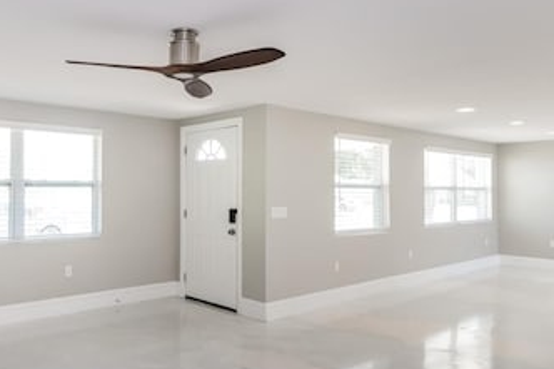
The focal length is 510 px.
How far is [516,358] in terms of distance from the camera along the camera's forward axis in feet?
14.5

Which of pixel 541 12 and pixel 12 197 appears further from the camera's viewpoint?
pixel 12 197

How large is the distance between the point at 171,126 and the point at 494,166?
21.3ft

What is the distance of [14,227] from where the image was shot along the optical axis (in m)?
4.92

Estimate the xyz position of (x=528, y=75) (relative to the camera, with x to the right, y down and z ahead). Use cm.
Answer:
(198, -87, 440)

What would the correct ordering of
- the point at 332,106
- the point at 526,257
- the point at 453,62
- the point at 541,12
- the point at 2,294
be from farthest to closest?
the point at 526,257 > the point at 332,106 > the point at 2,294 > the point at 453,62 > the point at 541,12

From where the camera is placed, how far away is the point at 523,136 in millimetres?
8897

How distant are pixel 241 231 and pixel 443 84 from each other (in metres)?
2.50

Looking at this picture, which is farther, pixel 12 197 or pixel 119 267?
pixel 119 267

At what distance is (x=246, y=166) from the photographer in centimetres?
562

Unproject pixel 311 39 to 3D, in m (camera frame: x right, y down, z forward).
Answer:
(0.19, -0.90, 3.22)

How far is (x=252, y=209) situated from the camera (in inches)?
218

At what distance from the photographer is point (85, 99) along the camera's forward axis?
4.92m

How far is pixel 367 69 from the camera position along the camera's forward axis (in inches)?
159

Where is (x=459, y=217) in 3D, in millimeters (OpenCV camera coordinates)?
(3002, 566, 9029)

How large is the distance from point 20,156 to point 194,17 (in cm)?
321

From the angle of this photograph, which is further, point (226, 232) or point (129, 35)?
point (226, 232)

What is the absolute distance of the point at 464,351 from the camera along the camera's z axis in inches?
179

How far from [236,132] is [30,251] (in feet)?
8.43

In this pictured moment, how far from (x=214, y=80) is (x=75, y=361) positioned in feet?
8.37

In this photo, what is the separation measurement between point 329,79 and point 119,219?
9.88 feet

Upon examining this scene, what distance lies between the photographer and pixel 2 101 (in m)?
4.78

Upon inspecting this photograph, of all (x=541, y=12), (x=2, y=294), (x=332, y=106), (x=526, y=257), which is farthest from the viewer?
(x=526, y=257)
